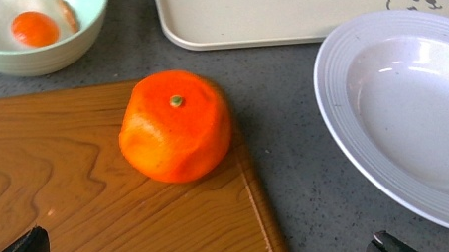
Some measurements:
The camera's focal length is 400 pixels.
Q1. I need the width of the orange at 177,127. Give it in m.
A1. 0.069 meters

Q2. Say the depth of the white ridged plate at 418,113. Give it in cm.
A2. 32.9 centimeters

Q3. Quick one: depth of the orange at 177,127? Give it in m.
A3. 0.232 meters

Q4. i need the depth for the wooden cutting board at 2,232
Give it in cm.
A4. 24.7 centimeters

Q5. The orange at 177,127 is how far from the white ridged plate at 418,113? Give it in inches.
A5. 8.9 inches

